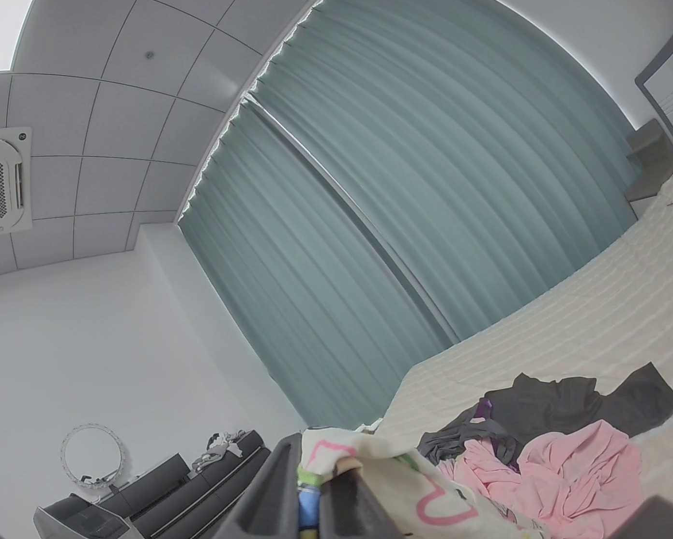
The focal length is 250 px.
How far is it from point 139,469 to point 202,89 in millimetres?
3033

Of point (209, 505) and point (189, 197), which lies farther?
point (189, 197)

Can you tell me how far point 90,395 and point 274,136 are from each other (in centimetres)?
255.2

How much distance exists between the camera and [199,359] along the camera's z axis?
1.958m

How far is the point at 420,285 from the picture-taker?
4.958 feet

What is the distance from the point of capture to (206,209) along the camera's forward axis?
231.9cm

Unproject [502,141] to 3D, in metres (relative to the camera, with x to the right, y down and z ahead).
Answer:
(0.931, -0.730, 1.226)

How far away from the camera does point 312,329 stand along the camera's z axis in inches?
76.88

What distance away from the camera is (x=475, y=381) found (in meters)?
0.778

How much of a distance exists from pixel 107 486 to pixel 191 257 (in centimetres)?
226.4

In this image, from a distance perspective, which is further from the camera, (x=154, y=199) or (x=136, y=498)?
(x=154, y=199)

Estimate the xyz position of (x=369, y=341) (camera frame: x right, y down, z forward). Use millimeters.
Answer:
(242, 512, 1752)

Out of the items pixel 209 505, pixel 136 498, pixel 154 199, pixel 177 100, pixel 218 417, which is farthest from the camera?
pixel 154 199

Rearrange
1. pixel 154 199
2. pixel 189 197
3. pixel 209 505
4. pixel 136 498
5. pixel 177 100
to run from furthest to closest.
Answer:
1. pixel 189 197
2. pixel 154 199
3. pixel 177 100
4. pixel 209 505
5. pixel 136 498

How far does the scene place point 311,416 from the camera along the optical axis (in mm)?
2071

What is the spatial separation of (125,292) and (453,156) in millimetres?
2982

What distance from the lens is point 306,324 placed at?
1.973 meters

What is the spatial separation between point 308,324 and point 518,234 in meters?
1.564

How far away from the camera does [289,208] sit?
188.6 centimetres

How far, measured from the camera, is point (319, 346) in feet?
6.377

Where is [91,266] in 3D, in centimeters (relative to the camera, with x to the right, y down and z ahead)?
(-249.9, -13.5, 185.6)

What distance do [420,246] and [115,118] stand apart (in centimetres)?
228.4

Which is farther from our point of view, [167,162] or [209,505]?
[167,162]
